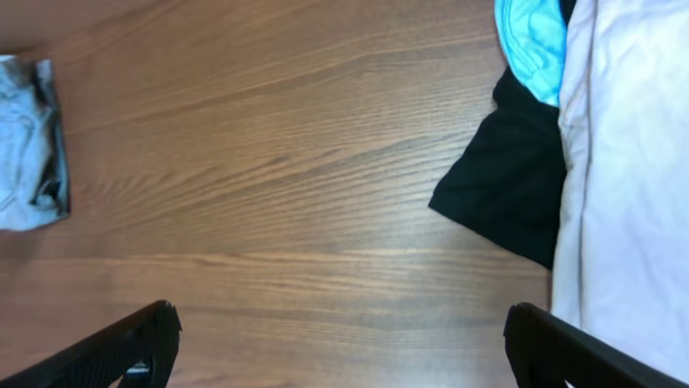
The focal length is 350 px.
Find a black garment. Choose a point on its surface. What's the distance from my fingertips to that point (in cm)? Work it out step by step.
Where the fingertips would meet: pixel (340, 321), depth ≈ 9.5 cm
Black garment: pixel (498, 190), depth ≈ 33.8 cm
Forward = object depth - fingertip depth = 33.8 - 9.5 = 24.3 cm
Right of the fingertips ≈ 15.3 cm
Down from the fingertips ≈ -3.7 cm
Straight-line distance = √(forward² + right² + down²) = √(24.3² + 15.3² + (-3.7)²) = 29.0 cm
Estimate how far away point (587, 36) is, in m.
0.287
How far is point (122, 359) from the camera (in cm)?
7.1
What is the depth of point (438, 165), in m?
0.370
